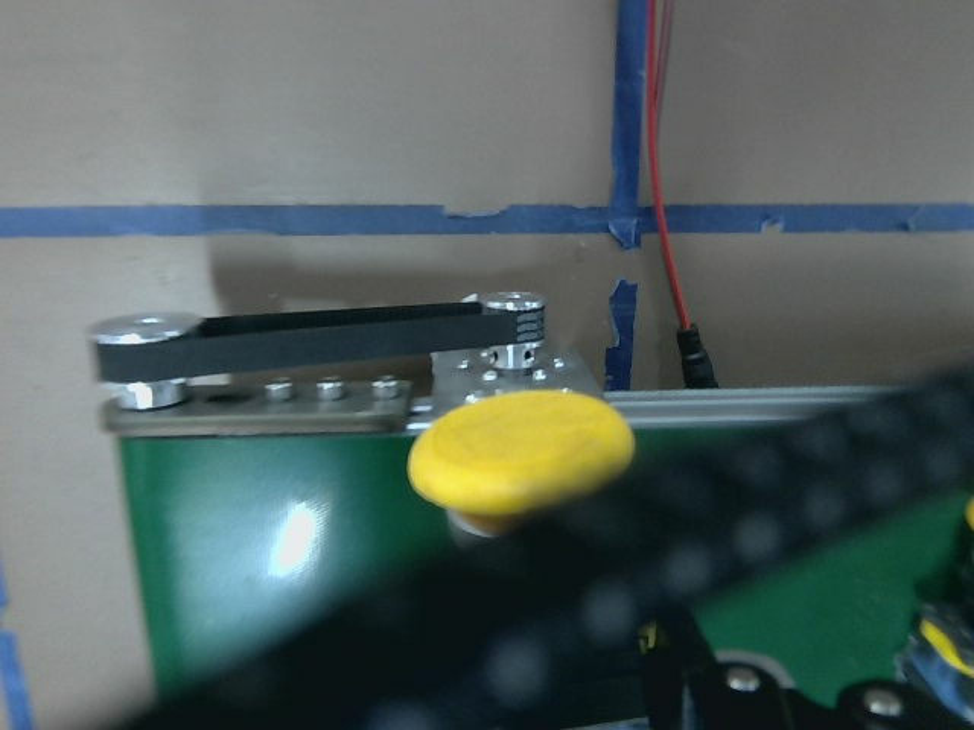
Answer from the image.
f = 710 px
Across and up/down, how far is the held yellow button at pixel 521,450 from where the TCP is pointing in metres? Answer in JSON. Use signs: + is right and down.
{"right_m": -0.006, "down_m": -0.039}

